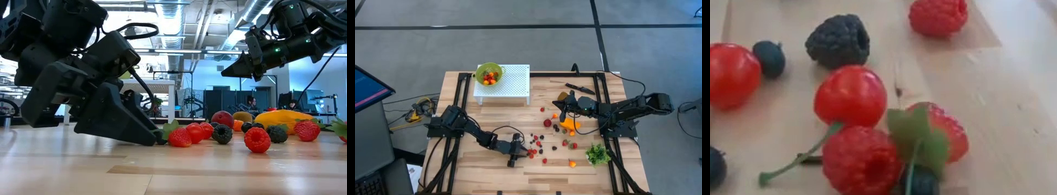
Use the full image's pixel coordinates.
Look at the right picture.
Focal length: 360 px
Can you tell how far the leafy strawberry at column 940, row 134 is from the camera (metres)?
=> About 0.108 metres from the camera.
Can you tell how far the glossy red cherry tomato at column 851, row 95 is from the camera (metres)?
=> About 0.121 metres from the camera.
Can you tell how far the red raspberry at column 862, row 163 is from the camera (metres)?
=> About 0.104 metres from the camera.
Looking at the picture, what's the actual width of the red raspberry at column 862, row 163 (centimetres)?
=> 2.5 centimetres or so.
